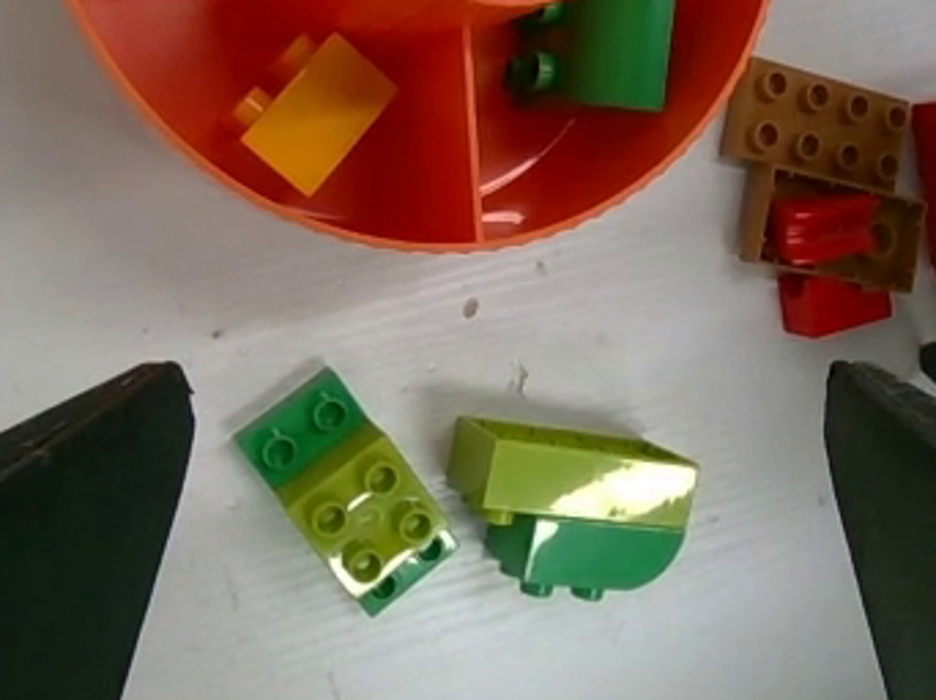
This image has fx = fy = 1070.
Is the yellow brick located at column 318, row 113 under 0.04 m wide? (yes/no)
yes
Answer right or left: where is the yellow brick located at column 318, row 113 relative to the green brick located at column 611, row 36 in the photo?
left
